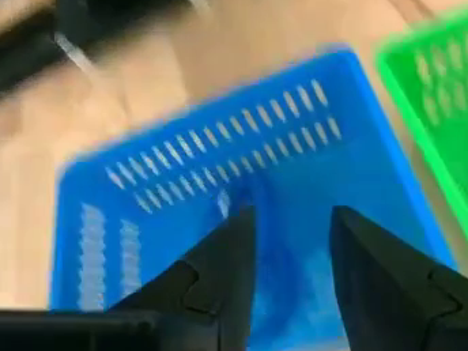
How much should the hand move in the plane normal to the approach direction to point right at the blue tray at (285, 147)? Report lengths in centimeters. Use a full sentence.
Aligning the claw with the blue tray at (285, 147) in the gripper's frame takes 0.5 cm to the right and 2.0 cm down.
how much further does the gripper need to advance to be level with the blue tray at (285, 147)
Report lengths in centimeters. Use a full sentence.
Projected onto the approach axis, the distance from the fingertips to the blue tray at (285, 147) comes to 11.5 cm.
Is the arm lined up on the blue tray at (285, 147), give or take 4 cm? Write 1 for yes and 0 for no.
1
